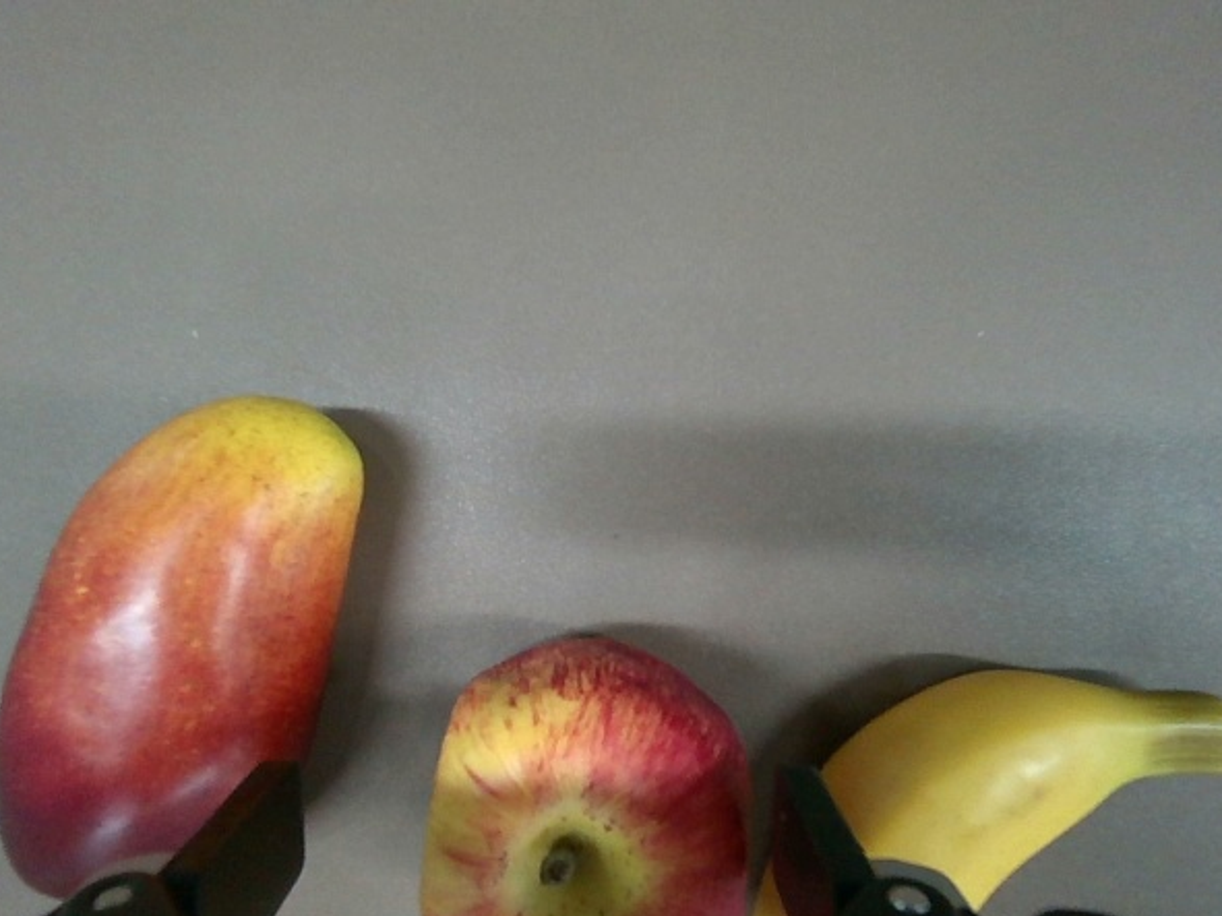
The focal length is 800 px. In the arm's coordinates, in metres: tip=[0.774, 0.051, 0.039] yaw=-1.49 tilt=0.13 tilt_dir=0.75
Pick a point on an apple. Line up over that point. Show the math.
Apple: at (584, 869)
Spot straight below the gripper: (537, 808)
Offset right in the image ≈ 0.012 m
Offset up in the image ≈ -0.005 m
Image right, in the arm's axes = (cos(yaw), sin(yaw)) = (cos(-1.49), sin(-1.49)) = (0.081, -0.997)
Image up, in the arm's axes = (-sin(yaw), cos(yaw)) = (0.997, 0.081)
Move = offset right × image right + offset up × image up = 0.012 × (0.081, -0.997) + (-0.005) × (0.997, 0.081) = (-0.004, -0.012) m
Goal = tip + move = (0.774, 0.051) + (-0.004, -0.012) = (0.770, 0.039) m
Distance to move = √((-0.004)² + (-0.012)²) = 0.013 m
Lined up before the move (within 0.02 m)? 0.013 < 0.02, so yes
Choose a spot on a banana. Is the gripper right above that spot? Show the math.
Banana: at (987, 764)
Spot straight below the gripper: (537, 808)
Offset right in the image ≈ 0.094 m
Offset up in the image ≈ 0.006 m
Image right, in the arm's axes = (cos(yaw), sin(yaw)) = (cos(-1.49), sin(-1.49)) = (0.081, -0.997)
Image up, in the arm's axes = (-sin(yaw), cos(yaw)) = (0.997, 0.081)
Move = offset right × image right + offset up × image up = 0.094 × (0.081, -0.997) + 0.006 × (0.997, 0.081) = (0.014, -0.093) m
Goal = tip + move = (0.774, 0.051) + (0.014, -0.093) = (0.788, -0.042) m
Distance to move = √(0.014² + (-0.093)²) = 0.094 m
Lined up (within 0.02 m)? 0.094 ≥ 0.02, so no
